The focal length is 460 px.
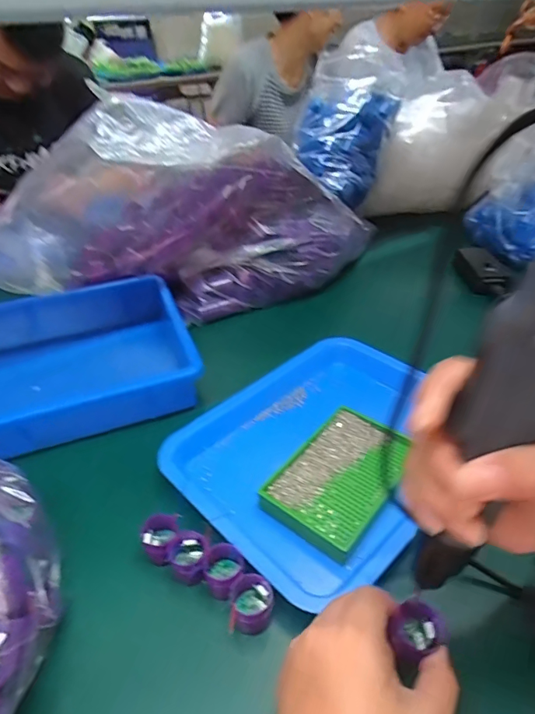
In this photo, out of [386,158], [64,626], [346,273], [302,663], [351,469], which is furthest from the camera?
[386,158]

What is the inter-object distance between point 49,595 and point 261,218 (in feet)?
1.65

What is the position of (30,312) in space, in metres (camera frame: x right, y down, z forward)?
(-0.320, -0.060, 0.616)

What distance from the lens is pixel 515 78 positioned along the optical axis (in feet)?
3.26

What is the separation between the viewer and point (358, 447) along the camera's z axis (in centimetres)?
44.0

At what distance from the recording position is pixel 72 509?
408mm

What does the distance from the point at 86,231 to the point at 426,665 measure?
0.79 m

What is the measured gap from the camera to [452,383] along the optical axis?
0.21m

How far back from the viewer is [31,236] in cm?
75.8

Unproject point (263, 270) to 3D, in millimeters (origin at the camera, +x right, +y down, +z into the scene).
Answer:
(-6, -125, 659)

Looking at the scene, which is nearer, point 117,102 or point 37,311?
point 37,311

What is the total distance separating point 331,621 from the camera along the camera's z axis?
0.813ft

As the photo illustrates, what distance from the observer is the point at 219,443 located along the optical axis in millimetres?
464

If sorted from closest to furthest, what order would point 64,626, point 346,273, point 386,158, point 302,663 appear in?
point 302,663, point 64,626, point 346,273, point 386,158

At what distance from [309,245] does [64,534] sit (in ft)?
1.55

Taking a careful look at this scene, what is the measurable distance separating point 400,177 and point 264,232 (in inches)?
17.50

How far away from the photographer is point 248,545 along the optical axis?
0.35m

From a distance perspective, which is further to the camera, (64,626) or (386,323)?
(386,323)

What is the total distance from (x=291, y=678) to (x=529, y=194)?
2.577 ft

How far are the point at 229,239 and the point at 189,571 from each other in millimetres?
437

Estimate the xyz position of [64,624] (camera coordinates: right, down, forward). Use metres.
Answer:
(-0.150, 0.198, 0.338)

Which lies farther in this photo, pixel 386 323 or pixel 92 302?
pixel 386 323

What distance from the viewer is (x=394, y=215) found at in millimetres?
1016
